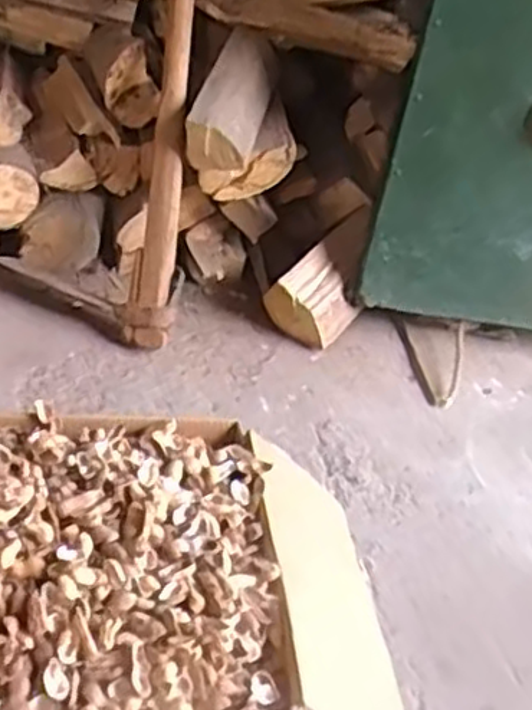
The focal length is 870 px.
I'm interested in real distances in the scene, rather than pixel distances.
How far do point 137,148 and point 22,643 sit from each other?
0.698 m

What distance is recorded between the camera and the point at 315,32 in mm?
1141

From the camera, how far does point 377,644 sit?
72.5 centimetres

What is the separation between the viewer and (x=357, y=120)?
123.2 cm

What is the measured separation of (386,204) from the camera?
1.058m

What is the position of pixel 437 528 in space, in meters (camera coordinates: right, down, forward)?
(0.176, 0.177, 0.964)

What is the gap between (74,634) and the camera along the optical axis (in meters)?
0.593

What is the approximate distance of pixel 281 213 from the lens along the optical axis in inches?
47.44

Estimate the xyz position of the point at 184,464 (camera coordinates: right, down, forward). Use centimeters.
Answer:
(-7.1, 9.1, 75.2)

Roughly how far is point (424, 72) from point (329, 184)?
27.3cm

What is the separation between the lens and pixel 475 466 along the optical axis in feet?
3.433

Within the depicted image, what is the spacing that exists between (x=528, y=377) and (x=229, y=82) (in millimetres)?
540

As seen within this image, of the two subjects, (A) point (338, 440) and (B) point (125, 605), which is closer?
(B) point (125, 605)

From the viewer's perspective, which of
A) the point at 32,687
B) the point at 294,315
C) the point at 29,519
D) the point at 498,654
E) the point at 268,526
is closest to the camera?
the point at 32,687

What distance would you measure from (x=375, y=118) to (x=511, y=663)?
0.723m

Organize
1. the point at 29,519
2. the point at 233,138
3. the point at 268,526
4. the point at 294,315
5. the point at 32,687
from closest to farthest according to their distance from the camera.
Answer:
the point at 32,687, the point at 29,519, the point at 268,526, the point at 233,138, the point at 294,315

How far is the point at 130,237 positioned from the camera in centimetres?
114.2

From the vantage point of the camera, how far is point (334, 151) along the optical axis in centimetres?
125.6

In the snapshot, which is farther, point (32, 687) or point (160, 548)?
point (160, 548)

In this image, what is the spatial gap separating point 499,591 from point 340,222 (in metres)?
0.522

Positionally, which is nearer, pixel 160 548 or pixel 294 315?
pixel 160 548

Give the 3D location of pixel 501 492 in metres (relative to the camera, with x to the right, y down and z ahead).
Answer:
(0.256, 0.147, 1.020)

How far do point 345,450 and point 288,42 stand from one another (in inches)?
21.55
